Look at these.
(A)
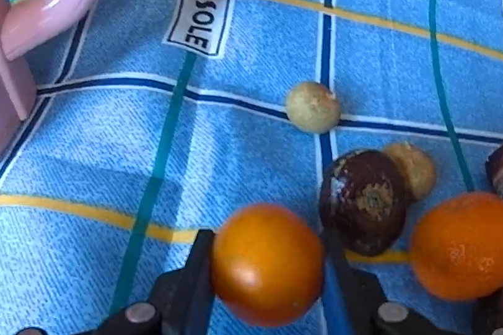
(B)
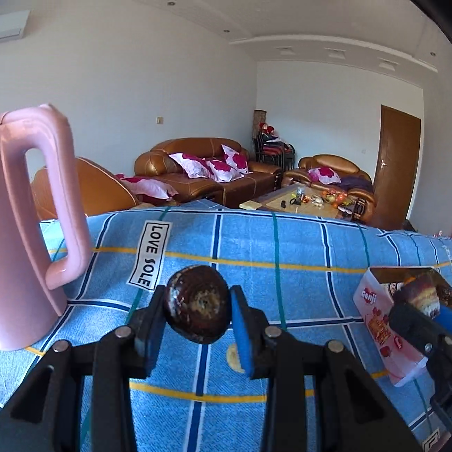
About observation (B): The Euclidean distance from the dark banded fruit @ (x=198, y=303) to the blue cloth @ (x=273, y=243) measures 19 centimeters.
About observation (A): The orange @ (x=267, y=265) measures 4 centimeters across.
